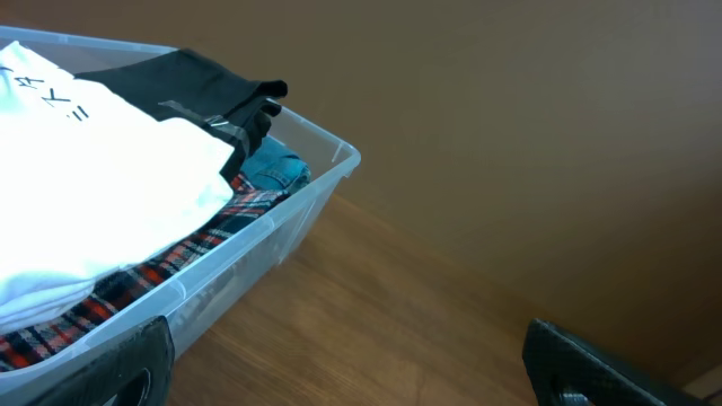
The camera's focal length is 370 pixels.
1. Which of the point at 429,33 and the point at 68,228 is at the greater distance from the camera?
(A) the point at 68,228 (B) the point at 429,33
(B) the point at 429,33
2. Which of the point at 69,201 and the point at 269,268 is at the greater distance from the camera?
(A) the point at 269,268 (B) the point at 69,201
(A) the point at 269,268
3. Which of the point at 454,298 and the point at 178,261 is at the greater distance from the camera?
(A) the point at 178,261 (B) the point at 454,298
(B) the point at 454,298
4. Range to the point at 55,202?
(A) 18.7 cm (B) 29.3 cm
(A) 18.7 cm
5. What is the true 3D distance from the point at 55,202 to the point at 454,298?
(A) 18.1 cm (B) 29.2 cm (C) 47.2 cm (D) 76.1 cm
(C) 47.2 cm
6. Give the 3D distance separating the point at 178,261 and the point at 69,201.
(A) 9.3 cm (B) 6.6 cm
(B) 6.6 cm
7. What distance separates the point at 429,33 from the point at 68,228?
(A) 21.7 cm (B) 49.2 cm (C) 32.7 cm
(B) 49.2 cm
